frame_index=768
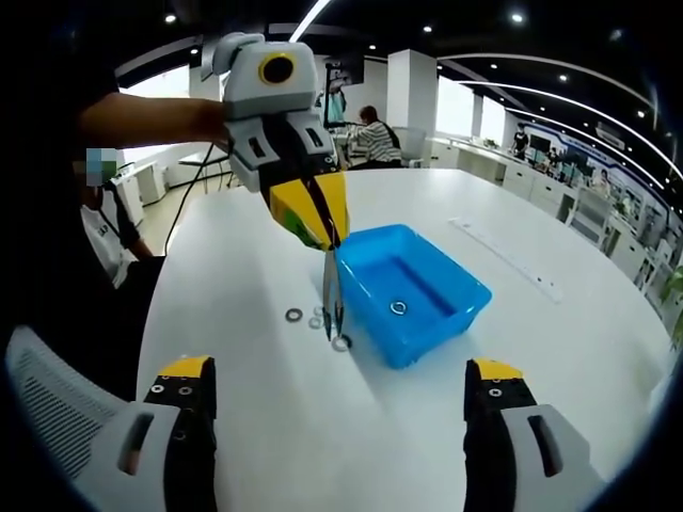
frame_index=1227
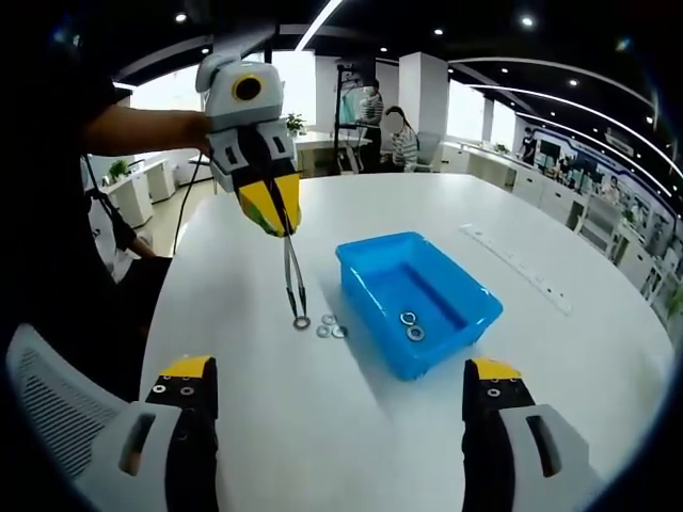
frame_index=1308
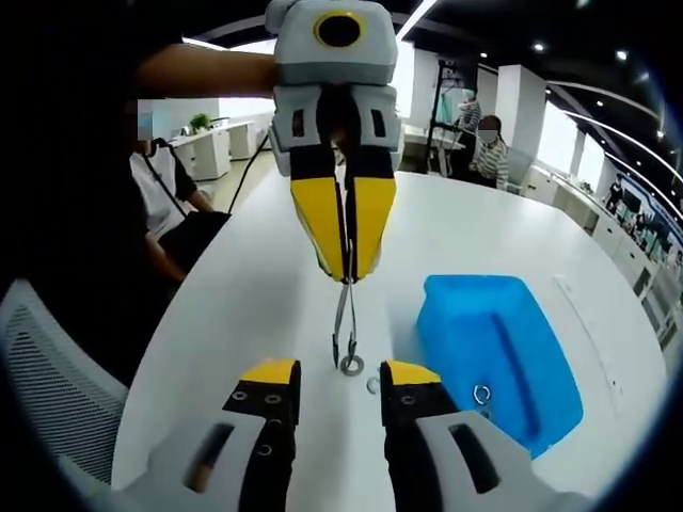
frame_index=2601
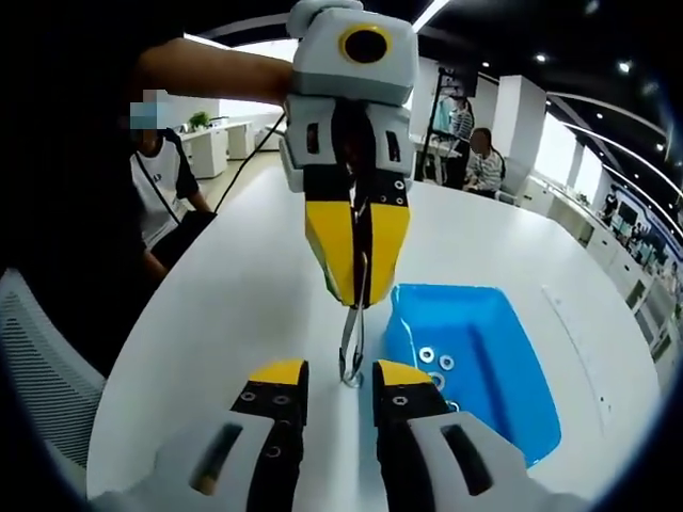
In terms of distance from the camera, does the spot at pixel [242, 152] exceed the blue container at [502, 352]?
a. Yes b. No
a. Yes
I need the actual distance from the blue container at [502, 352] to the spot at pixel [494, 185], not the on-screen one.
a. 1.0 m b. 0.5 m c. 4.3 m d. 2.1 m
d. 2.1 m
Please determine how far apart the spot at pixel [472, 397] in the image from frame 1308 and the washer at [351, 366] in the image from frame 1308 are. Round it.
0.1 m
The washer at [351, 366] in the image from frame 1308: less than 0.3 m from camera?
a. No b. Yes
b. Yes
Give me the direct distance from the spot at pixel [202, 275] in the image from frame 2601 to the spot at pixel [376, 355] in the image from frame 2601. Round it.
0.2 m
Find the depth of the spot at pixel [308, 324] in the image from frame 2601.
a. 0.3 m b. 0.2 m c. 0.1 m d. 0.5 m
b. 0.2 m
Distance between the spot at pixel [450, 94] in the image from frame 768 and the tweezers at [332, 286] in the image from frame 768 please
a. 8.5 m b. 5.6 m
b. 5.6 m
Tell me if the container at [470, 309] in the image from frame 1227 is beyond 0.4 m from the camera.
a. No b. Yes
a. No
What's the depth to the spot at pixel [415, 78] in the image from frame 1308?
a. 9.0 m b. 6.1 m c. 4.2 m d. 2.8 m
d. 2.8 m
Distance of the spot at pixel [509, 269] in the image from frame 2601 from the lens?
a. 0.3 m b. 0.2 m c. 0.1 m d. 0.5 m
a. 0.3 m
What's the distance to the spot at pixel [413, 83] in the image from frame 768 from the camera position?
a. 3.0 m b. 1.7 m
a. 3.0 m
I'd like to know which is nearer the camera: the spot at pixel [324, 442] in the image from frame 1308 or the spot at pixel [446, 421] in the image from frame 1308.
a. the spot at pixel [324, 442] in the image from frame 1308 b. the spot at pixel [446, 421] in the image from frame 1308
b. the spot at pixel [446, 421] in the image from frame 1308
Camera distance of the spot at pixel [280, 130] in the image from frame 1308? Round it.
0.1 m
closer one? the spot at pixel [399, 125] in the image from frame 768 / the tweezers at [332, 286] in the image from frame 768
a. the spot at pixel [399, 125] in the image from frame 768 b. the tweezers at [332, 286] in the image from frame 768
b. the tweezers at [332, 286] in the image from frame 768
